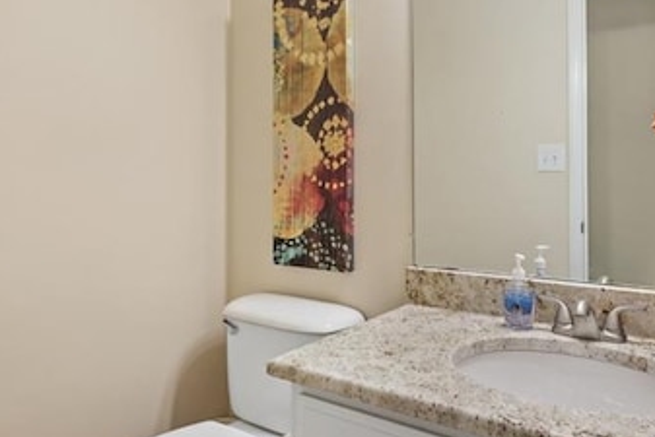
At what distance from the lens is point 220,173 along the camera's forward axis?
6.15 ft

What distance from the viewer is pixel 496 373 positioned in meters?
1.07

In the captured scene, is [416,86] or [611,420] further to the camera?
[416,86]

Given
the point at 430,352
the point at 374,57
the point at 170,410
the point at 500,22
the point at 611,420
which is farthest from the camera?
the point at 170,410

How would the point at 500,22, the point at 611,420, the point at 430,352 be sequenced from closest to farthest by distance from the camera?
the point at 611,420, the point at 430,352, the point at 500,22

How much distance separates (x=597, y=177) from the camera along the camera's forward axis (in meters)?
1.16

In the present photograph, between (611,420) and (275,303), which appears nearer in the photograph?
(611,420)

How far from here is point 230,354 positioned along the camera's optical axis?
65.7 inches

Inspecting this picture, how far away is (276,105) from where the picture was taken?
172 centimetres

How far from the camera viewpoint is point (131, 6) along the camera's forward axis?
159 centimetres

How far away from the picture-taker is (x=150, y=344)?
1721 millimetres

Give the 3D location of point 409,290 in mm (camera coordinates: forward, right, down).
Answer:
(1428, 230, 191)

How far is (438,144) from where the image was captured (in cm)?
139

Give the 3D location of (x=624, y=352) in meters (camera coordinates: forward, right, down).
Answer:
(0.97, 0.57, 0.25)

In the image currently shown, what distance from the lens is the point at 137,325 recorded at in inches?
66.2

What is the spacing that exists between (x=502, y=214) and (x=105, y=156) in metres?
1.12

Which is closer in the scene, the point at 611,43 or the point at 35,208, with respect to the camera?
the point at 611,43

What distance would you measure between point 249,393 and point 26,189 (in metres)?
0.82

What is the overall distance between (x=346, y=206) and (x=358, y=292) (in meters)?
0.26

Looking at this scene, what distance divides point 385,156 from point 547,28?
1.79 ft

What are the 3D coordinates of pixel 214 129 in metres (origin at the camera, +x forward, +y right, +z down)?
(1.84, -0.37, -0.31)

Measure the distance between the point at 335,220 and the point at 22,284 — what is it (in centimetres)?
82

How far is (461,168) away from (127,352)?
1.12m
